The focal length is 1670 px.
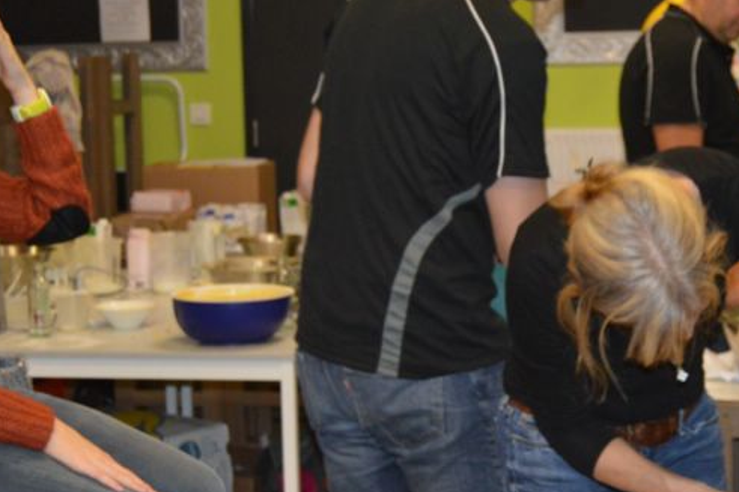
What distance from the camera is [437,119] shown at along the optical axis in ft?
8.37

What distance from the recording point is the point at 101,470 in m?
2.62

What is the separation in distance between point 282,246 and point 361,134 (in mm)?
2114

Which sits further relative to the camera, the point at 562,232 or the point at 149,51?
the point at 149,51

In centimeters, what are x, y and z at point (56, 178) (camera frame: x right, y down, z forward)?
(-58, -13, 312)

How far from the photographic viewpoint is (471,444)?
2.59 metres

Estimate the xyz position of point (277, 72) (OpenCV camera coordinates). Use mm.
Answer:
(-387, -732, 7059)

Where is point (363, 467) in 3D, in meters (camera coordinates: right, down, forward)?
(-0.01, 0.35, 2.66)

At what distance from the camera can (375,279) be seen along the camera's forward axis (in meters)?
2.59

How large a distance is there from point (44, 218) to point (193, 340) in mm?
884

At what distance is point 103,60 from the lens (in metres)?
6.25

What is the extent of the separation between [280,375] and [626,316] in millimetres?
1818

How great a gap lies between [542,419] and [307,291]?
551mm

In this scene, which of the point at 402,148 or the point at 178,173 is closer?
the point at 402,148

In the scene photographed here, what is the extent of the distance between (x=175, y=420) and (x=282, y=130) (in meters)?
2.63

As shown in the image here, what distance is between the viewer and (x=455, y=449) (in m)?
2.58

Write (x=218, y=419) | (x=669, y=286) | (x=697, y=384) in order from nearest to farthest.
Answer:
1. (x=669, y=286)
2. (x=697, y=384)
3. (x=218, y=419)

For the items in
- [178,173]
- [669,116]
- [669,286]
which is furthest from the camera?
[178,173]

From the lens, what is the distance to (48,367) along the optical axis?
3.88 m

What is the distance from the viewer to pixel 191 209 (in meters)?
6.04

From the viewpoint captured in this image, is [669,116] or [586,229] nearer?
[586,229]

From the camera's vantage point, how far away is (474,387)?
259cm

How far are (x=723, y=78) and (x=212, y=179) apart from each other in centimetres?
262
